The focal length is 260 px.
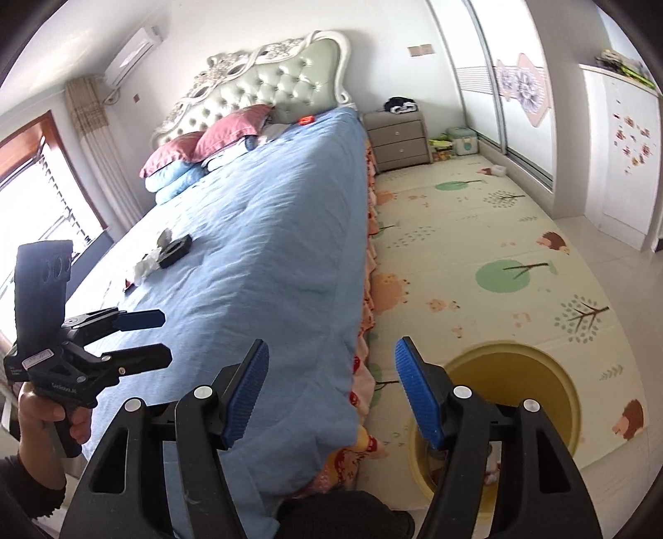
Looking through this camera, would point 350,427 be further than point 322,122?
No

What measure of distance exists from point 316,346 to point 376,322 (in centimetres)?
49.3

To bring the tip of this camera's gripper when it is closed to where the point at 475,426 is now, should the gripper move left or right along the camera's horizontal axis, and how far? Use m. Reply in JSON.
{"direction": "right", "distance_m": 0.041}

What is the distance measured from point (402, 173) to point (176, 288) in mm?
1653

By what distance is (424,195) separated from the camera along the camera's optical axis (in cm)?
128.5

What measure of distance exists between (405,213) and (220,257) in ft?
3.49

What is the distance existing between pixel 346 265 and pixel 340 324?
153 millimetres

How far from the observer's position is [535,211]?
883 mm

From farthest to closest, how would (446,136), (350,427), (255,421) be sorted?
(446,136) → (350,427) → (255,421)

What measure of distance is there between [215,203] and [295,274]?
447 mm

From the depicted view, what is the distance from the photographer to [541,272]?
667 mm

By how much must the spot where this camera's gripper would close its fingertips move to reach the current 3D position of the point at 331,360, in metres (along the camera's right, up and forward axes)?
(0.001, -0.087, 0.245)

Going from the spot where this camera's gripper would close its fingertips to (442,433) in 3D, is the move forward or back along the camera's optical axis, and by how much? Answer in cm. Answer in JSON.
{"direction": "back", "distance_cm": 6.8}

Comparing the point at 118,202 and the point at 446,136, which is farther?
the point at 118,202

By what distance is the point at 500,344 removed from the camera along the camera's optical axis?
34.1 cm

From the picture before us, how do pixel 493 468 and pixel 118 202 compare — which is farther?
pixel 118 202

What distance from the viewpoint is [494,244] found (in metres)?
0.85

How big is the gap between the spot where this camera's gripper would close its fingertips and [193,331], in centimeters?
17.0

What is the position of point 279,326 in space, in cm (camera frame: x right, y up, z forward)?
(-5.9, -5.6, 29.1)

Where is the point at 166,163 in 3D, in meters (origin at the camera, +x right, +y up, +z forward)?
(-1.321, 0.933, 1.588)

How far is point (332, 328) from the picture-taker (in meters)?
0.41

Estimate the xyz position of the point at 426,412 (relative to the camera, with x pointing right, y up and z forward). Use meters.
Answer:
(0.033, -0.046, 0.075)

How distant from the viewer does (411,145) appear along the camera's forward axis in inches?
60.34

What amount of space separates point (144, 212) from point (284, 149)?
2184mm

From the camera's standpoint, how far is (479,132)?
56.64 inches

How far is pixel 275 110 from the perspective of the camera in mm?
1678

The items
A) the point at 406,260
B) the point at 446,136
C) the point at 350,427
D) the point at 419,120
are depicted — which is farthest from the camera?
the point at 446,136
